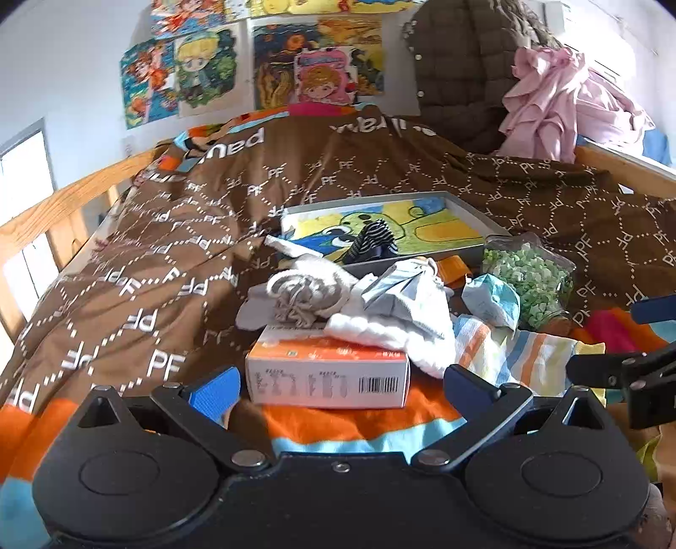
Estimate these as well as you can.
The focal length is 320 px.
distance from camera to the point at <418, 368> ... 277 mm
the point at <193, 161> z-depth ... 830 mm
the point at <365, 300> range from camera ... 257 mm
